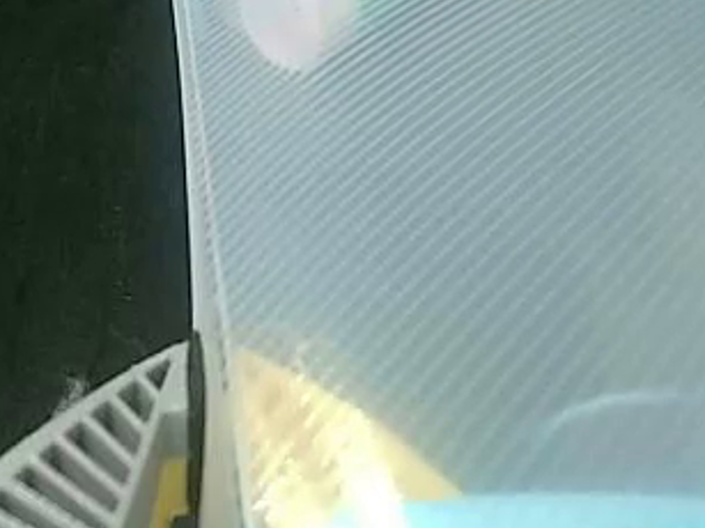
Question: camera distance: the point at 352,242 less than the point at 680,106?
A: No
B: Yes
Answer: B: Yes

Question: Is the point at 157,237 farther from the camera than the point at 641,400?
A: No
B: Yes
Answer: B: Yes

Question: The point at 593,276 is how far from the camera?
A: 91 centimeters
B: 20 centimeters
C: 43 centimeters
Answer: B: 20 centimeters

